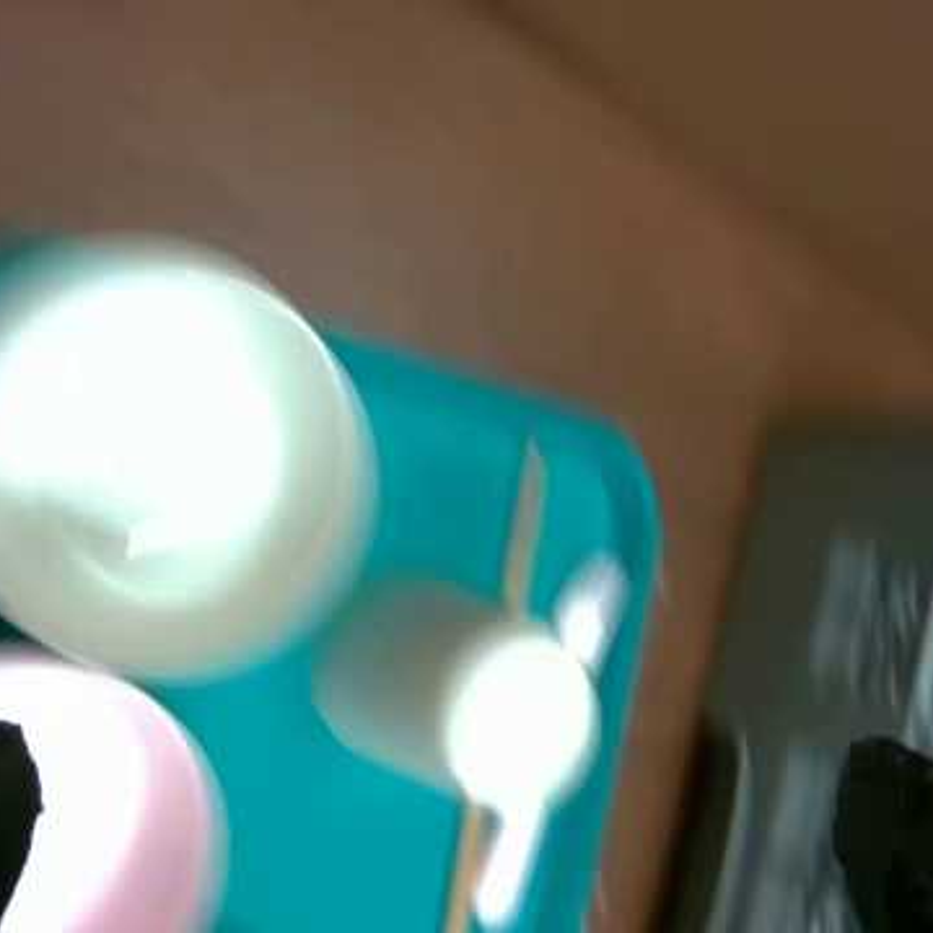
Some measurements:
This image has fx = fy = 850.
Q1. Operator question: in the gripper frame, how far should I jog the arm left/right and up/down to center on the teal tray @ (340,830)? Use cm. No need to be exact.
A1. 4 cm left, 19 cm down

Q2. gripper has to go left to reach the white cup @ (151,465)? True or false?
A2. True

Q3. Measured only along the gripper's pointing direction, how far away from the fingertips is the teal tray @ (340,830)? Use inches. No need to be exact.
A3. 6 in

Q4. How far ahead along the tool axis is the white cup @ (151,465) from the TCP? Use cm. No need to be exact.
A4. 17 cm

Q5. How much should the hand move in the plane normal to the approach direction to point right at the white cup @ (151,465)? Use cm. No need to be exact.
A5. 9 cm left, 5 cm down

